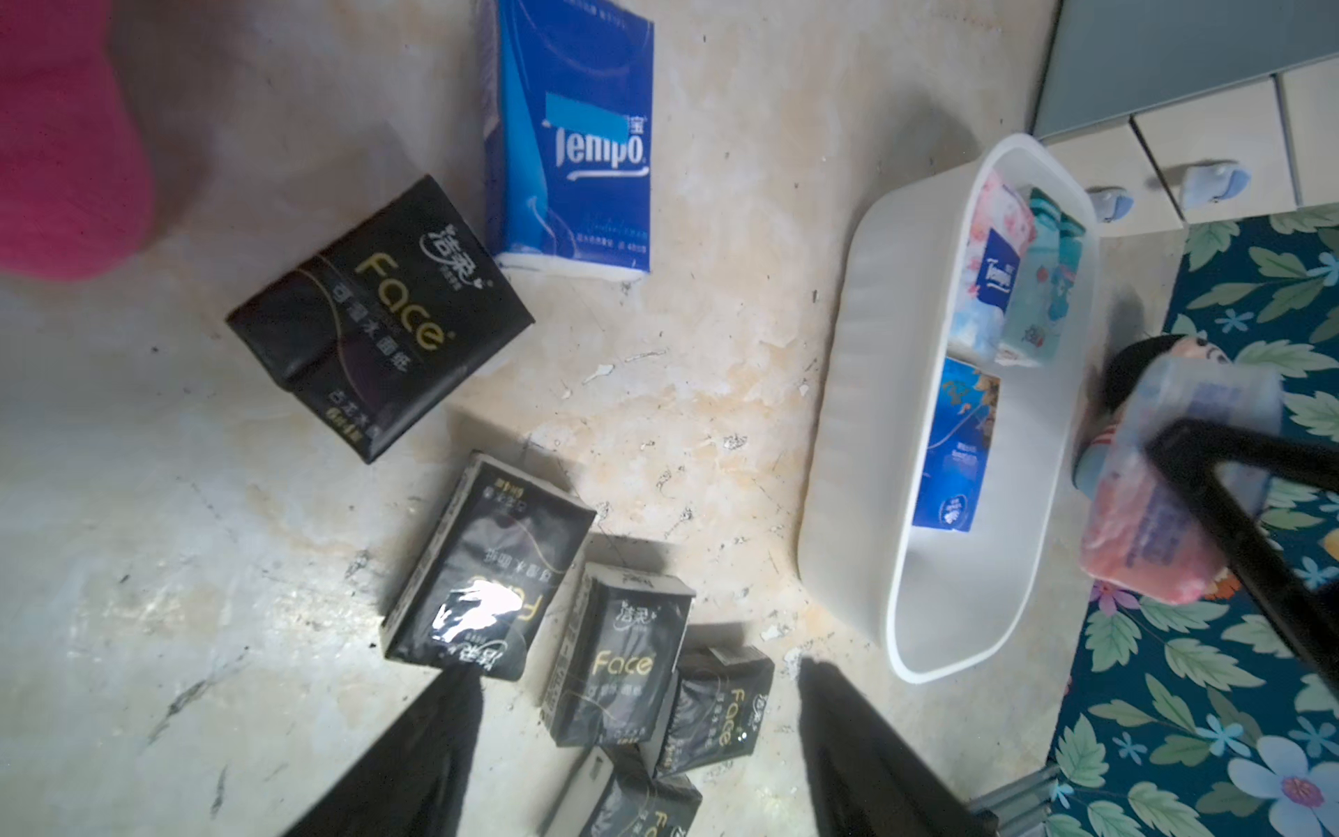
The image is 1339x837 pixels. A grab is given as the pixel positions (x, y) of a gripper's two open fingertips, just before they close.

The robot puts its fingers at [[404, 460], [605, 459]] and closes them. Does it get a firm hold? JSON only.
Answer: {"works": false, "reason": "slips"}

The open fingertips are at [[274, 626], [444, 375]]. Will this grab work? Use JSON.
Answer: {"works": false, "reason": "misses"}

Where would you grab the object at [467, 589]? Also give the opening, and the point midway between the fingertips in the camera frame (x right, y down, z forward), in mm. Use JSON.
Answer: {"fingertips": [[437, 674], [534, 441]], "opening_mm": 83, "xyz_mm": [-58, 45, 167]}

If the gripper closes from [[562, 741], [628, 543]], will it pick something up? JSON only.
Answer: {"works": true}

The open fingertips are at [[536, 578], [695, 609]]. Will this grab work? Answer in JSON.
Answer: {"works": false, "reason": "blocked"}

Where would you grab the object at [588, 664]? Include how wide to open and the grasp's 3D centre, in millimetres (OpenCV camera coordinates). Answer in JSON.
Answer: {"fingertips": [[545, 744], [678, 557]], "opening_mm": 88, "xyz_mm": [-14, 91, 201]}

